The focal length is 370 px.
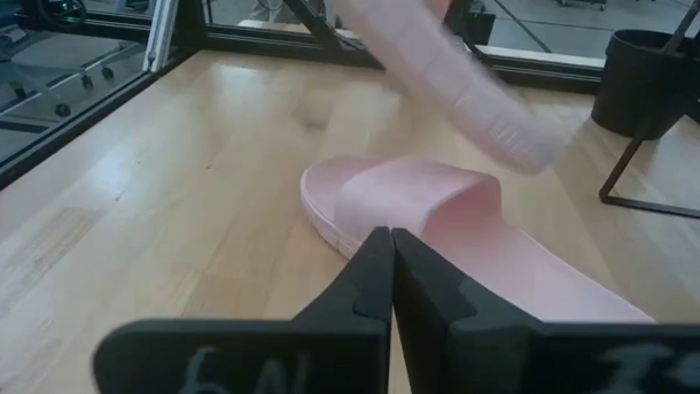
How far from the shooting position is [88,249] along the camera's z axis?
0.245 meters

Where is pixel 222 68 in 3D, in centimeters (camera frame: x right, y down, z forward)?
(-17.8, -17.9, 51.5)

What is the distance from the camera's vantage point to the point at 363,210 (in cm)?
23.1

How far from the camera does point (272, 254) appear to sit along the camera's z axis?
255 mm

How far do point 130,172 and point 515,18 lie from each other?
413.1cm

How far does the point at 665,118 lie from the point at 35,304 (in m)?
0.590

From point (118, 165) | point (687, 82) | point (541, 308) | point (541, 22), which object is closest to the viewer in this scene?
point (541, 308)

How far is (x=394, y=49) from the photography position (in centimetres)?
21.2

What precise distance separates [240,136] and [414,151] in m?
0.177

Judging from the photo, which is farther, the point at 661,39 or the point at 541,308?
the point at 661,39

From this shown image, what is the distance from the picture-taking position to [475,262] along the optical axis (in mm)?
235

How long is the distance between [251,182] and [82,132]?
7.84 inches

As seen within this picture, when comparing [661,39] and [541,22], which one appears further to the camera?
[541,22]

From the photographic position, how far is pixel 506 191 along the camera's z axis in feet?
1.102

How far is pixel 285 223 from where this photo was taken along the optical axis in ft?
0.916

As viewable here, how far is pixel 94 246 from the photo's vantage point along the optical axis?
0.248m

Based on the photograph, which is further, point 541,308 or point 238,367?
point 541,308

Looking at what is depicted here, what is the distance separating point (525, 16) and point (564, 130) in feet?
12.509

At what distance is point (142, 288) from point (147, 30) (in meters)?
0.479

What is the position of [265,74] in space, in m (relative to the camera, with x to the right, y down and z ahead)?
(-0.116, -0.169, 0.509)

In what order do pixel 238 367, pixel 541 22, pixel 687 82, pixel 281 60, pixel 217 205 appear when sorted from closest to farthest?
pixel 238 367
pixel 217 205
pixel 687 82
pixel 281 60
pixel 541 22

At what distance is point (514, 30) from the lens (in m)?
3.362

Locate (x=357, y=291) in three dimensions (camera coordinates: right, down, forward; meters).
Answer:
(0.001, 0.017, 0.068)
